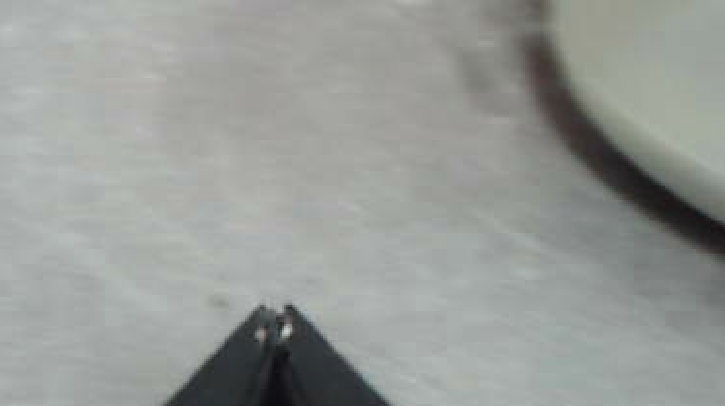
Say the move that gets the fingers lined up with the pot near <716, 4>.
11.5 cm right, then 2.8 cm up
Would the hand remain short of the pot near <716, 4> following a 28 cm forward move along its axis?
no
